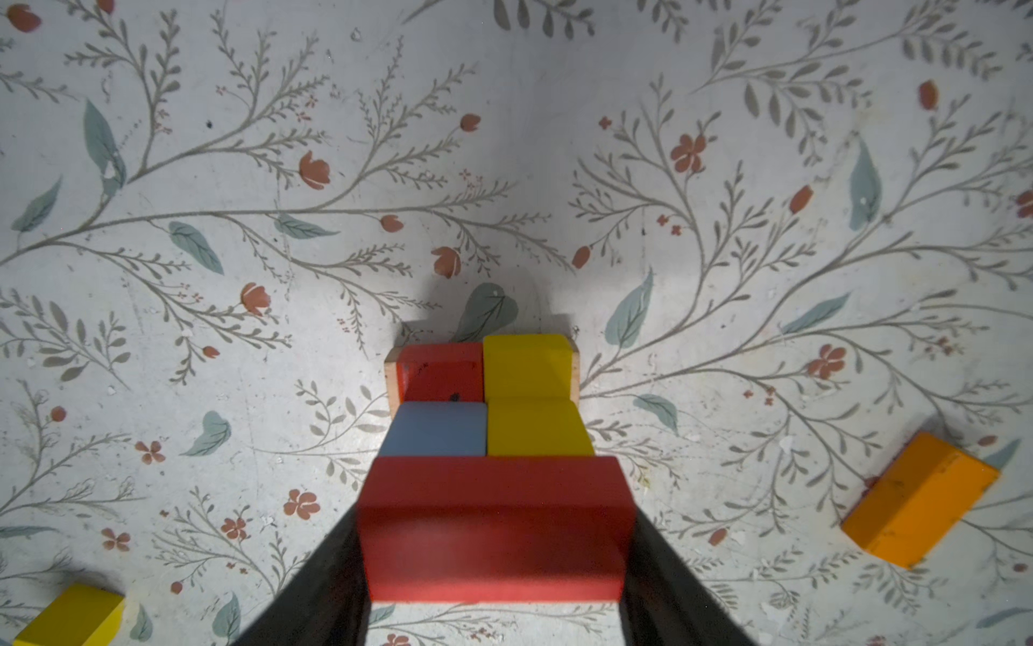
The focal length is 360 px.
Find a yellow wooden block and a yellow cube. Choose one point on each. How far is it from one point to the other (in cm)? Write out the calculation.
Yellow wooden block: pixel (80, 620), depth ≈ 17.0 cm
Yellow cube: pixel (532, 425), depth ≈ 11.0 cm
Difference in the image plane ≈ 23.2 cm
Depth difference = 17.0 - 11.0 = 6.0 cm
Total distance = √(difference in the image plane² + depth difference²) = √(23.2² + 6.0²) = 24.0 cm
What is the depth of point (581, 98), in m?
0.126
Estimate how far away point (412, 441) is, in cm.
10.4
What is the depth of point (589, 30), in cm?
12.1
